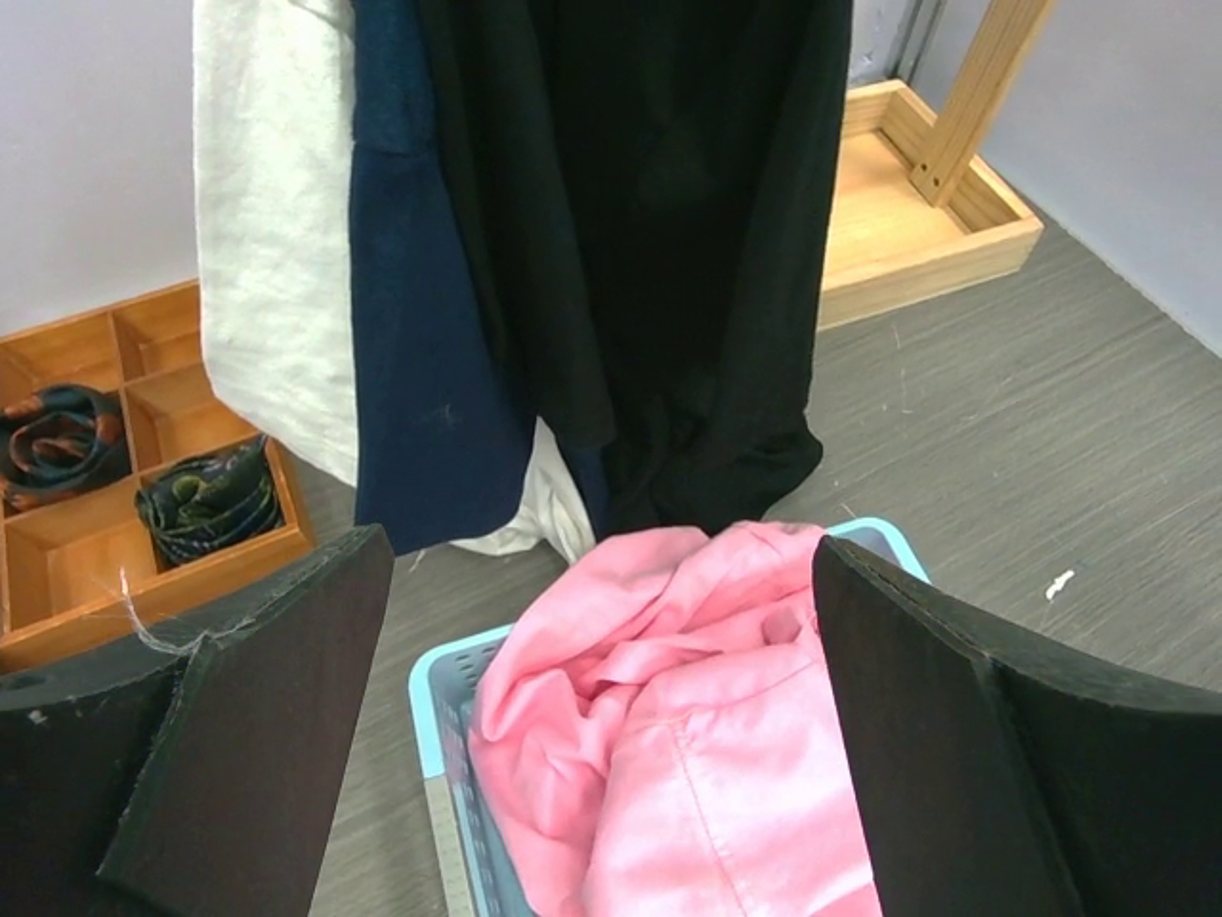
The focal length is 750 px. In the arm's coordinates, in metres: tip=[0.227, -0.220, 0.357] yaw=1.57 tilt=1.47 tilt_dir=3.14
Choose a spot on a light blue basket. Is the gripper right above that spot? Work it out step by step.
Light blue basket: at (478, 870)
Where the gripper would land: (594, 798)
Error right in the image ≈ -0.059 m
Error up in the image ≈ -0.031 m
Image right, in the arm's axes = (cos(yaw), sin(yaw)) = (cos(1.57), sin(1.57)) = (0.001, 1.000)
Image up, in the arm's axes = (-sin(yaw), cos(yaw)) = (-1.000, 0.001)
Move = error right · image right + error up · image up = -0.059 · (0.001, 1.000) + (-0.031) · (-1.000, 0.001) = (0.031, -0.059) m
Goal = tip + move = (0.227, -0.220) + (0.031, -0.059) = (0.258, -0.279) m
Distance to move = √(0.031² + (-0.059)²) = 0.067 m
Lined up (within 0.02 m)? 0.067 ≥ 0.02, so no
